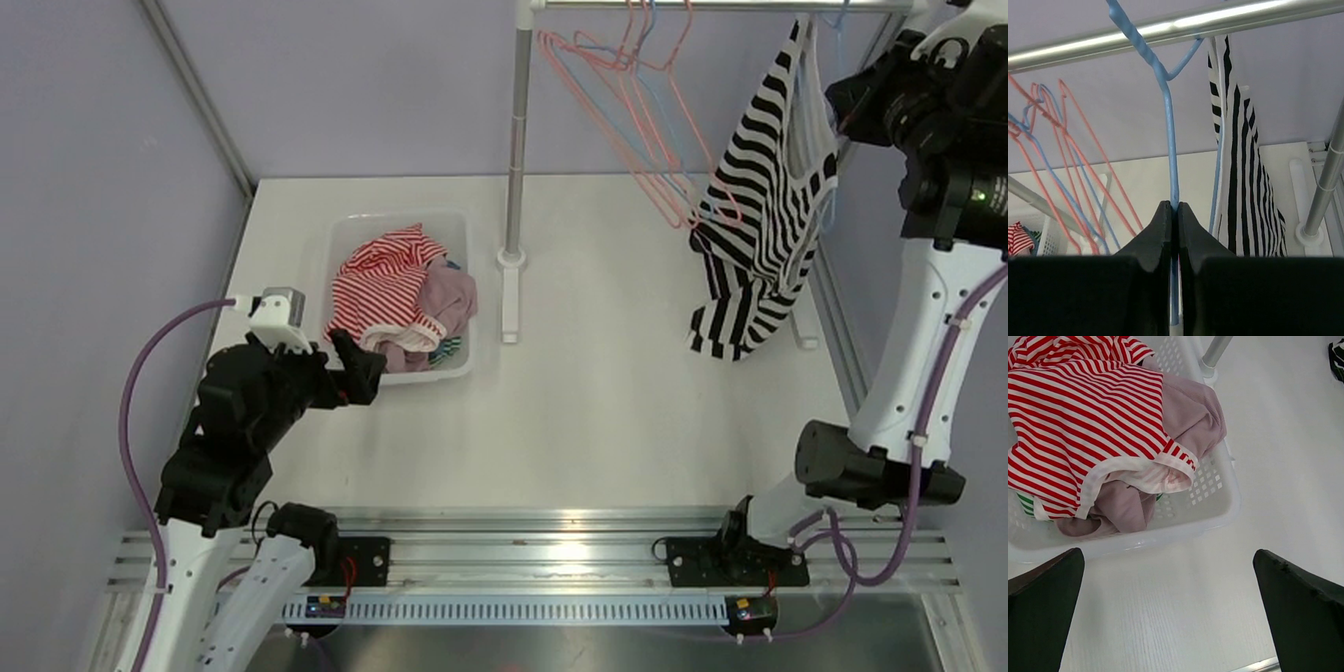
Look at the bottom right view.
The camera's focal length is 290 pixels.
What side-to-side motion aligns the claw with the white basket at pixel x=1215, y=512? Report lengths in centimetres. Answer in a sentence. Seen from the wrist camera, the white basket at pixel x=1215, y=512 is offset from the fingertips by 4.9 cm to the right.
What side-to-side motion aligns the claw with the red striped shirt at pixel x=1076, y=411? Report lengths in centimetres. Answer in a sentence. Seen from the wrist camera, the red striped shirt at pixel x=1076, y=411 is offset from the fingertips by 9.0 cm to the left.
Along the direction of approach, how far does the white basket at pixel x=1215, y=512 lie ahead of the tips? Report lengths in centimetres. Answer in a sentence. The along-axis distance from the fingertips to the white basket at pixel x=1215, y=512 works out to 14.9 cm.
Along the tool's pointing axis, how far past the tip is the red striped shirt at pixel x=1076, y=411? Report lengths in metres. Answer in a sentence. The approach-axis offset between the TCP and the red striped shirt at pixel x=1076, y=411 is 0.168 m.
